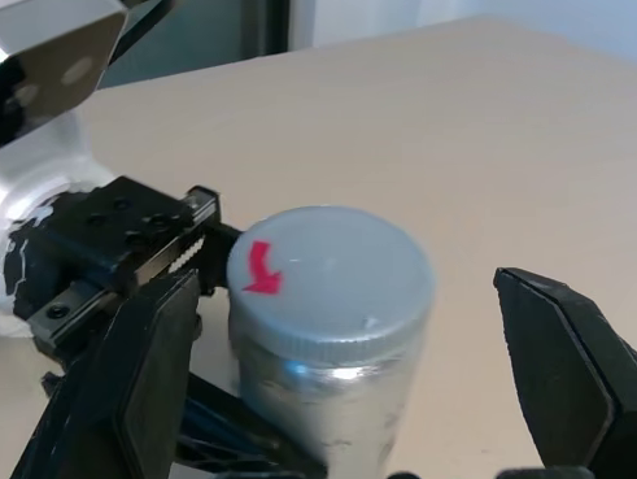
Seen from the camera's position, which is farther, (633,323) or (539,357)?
(633,323)

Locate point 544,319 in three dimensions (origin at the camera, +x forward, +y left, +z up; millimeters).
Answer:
(101, -45, -16)

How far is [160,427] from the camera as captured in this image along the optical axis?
0.091 meters

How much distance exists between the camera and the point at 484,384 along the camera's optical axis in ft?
1.223

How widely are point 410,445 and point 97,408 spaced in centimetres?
28.8

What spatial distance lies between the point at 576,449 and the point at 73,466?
3.13 inches

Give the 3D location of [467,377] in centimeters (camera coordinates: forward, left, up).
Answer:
(37.7, -11.1, -10.2)

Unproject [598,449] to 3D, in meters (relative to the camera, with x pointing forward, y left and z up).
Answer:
(0.079, -0.044, -0.033)

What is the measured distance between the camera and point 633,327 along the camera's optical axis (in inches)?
16.83

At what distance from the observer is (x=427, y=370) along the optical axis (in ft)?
1.241

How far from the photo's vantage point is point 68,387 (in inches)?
3.23

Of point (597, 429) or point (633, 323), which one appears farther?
point (633, 323)

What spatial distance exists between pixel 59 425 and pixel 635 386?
0.089 m

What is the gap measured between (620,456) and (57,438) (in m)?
0.085

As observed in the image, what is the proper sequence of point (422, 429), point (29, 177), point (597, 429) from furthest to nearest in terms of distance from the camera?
point (422, 429)
point (29, 177)
point (597, 429)

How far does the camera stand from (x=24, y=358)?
355 mm

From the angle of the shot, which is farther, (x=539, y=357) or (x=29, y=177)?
(x=29, y=177)

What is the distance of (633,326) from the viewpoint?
429 millimetres

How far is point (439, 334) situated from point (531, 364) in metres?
0.312

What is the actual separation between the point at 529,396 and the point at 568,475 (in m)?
0.045

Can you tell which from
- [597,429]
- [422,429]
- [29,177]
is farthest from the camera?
[422,429]

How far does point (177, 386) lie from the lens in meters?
0.103

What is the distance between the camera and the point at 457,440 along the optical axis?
0.334m
